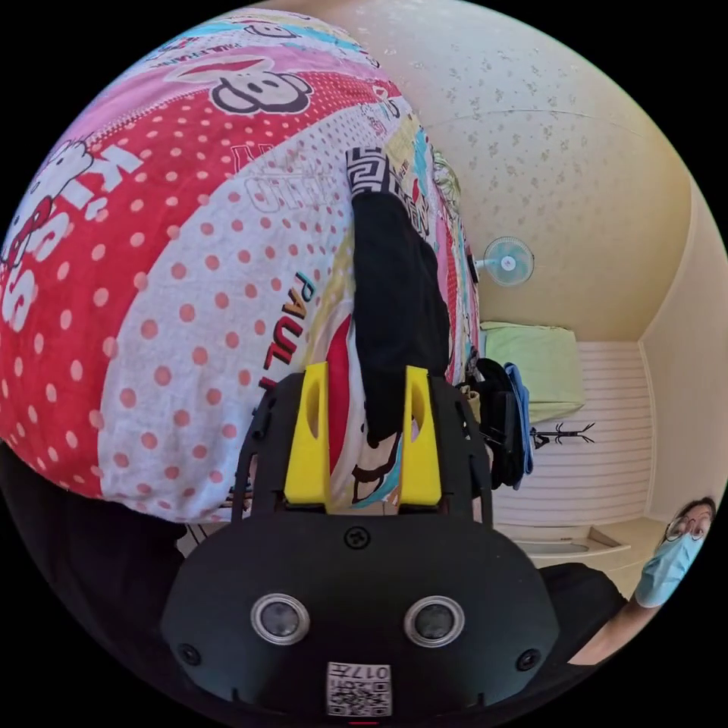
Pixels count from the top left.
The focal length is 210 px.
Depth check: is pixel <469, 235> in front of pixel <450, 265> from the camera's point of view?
No

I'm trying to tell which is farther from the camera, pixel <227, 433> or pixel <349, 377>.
pixel <349, 377>

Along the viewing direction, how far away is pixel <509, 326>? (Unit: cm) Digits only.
203.7

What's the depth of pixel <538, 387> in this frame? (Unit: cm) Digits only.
176.7

